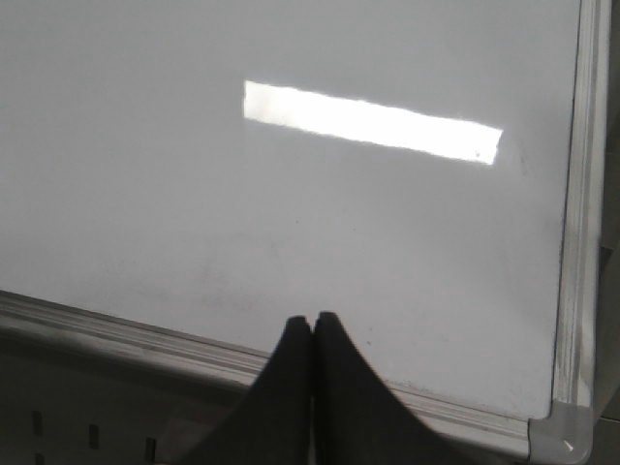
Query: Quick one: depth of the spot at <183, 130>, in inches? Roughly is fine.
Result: The depth of the spot at <183, 130> is 11 in.
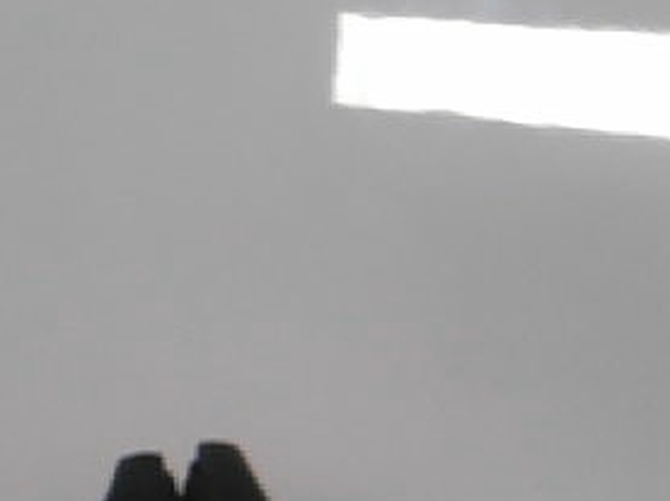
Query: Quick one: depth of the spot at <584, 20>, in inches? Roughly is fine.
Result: The depth of the spot at <584, 20> is 13 in.
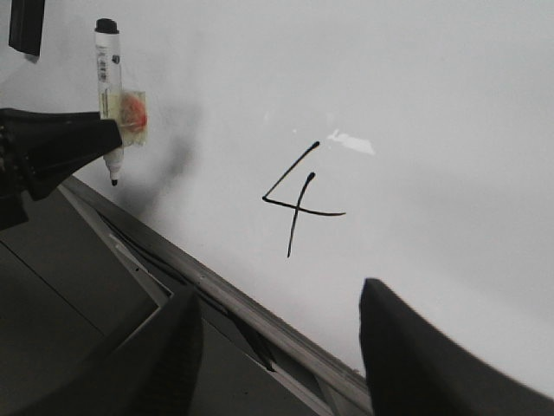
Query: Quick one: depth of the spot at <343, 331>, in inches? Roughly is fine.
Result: The depth of the spot at <343, 331> is 11 in.
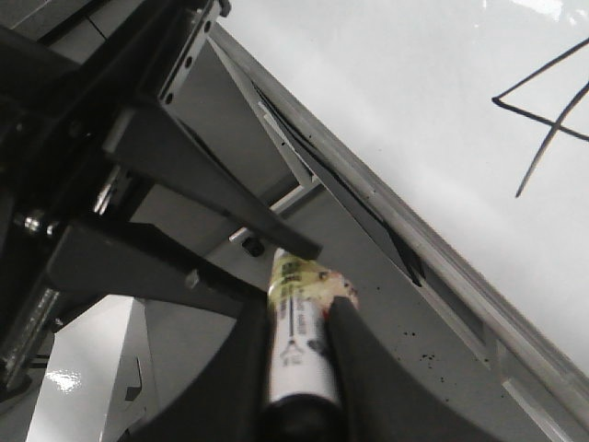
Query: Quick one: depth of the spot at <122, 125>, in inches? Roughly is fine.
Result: The depth of the spot at <122, 125> is 5 in.
